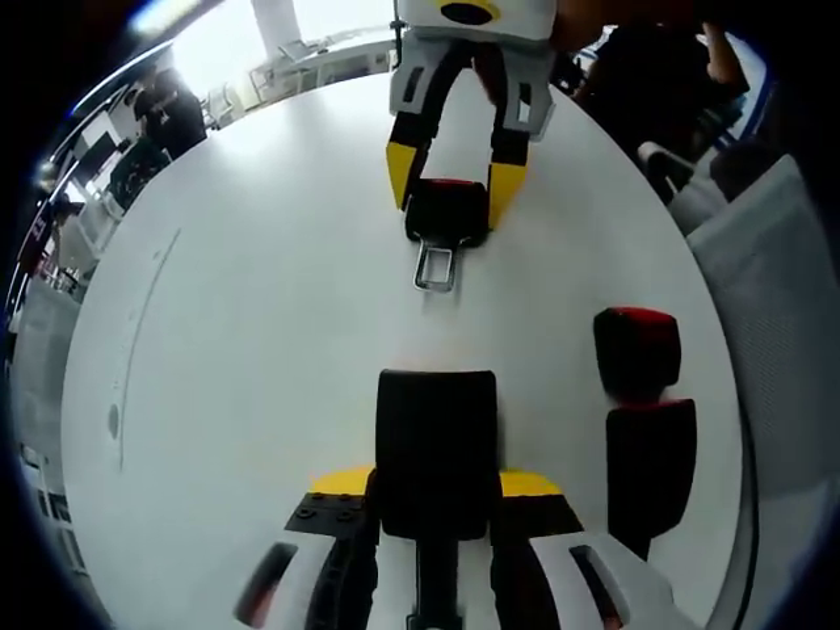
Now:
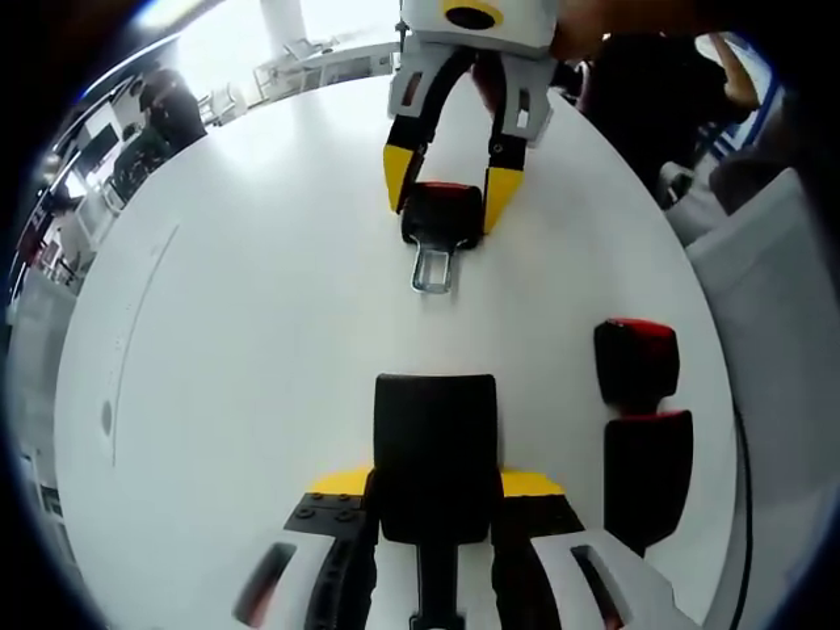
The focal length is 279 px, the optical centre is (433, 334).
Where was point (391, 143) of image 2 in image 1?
[394, 141]
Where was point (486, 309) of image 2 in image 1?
[489, 304]
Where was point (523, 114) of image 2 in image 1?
[524, 108]
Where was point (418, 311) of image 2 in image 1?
[420, 309]
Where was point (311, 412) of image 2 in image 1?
[319, 410]
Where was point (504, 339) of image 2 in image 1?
[507, 334]
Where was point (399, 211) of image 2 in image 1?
[404, 209]
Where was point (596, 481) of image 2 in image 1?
[600, 473]
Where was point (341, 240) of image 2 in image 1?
[345, 240]
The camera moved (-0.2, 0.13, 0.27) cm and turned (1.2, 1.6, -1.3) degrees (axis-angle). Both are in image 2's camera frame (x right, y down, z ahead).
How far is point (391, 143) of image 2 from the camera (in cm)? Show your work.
Same point in image 1: (394, 141)
Lens distortion: too large to triangulate
Depth by eye: about 14.6 cm
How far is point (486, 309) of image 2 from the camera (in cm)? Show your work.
Same point in image 1: (489, 304)
Lens distortion: small
Without the rotation = (489, 304) rotated by (-1.2, -1.6, 1.3) degrees = (481, 311)
Parallax in x = 481 - 486 = -5 px, too small to triangulate
Depth by eye: about 15.9 cm
